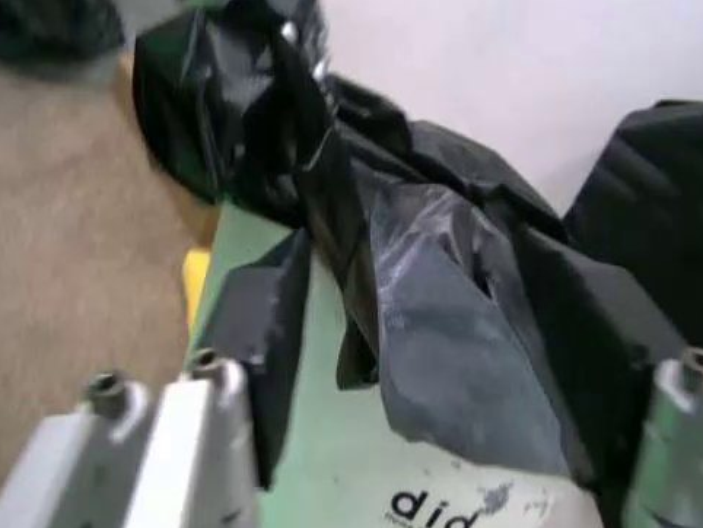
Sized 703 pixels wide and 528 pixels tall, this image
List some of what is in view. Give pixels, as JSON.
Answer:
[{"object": "black garbage bag", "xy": [451, 305]}]

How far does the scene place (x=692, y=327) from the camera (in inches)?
16.73

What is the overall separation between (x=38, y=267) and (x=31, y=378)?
0.393 feet

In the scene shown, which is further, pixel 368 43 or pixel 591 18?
pixel 368 43

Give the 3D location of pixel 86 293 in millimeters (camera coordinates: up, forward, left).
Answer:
(-27, 580, 321)

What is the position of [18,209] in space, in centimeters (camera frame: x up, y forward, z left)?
(5.1, 59.7, 41.5)

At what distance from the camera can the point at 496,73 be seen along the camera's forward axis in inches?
23.54

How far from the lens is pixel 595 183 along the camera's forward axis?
18.06 inches

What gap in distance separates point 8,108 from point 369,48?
1.744 ft

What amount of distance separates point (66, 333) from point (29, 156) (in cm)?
23.4

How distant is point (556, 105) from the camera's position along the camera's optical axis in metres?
0.54

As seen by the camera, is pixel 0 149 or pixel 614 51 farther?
pixel 0 149

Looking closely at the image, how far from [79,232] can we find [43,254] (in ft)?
0.18

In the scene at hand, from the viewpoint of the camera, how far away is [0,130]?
0.65 m

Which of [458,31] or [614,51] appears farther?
[458,31]

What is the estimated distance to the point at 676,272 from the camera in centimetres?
43.4

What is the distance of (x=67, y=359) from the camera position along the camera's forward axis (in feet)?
1.72

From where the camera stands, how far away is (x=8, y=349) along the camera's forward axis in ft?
1.63
